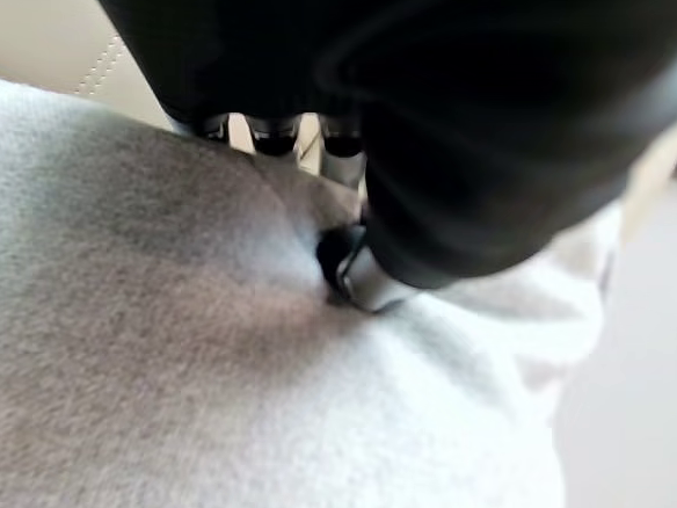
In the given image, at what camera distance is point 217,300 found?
97 millimetres

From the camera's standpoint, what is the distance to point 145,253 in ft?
0.320

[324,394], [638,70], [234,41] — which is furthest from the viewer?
[324,394]

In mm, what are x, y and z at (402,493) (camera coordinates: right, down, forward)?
(16, 60, 87)

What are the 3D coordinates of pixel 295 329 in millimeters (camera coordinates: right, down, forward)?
(-12, 21, 100)

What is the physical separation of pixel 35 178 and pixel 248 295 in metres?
0.065

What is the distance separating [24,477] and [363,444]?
7.1 cm

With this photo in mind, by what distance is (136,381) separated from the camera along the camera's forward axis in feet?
0.263

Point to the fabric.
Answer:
(133,365)

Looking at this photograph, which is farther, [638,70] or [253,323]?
[253,323]

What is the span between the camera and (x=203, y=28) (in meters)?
0.064

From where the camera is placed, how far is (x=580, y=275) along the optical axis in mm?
143

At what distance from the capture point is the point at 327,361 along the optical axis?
0.098 metres

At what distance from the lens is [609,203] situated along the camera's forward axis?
0.171 feet

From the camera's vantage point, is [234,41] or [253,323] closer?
[234,41]

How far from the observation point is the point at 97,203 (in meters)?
0.098

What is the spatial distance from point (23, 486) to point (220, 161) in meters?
0.089

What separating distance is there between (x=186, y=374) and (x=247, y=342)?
1.6cm
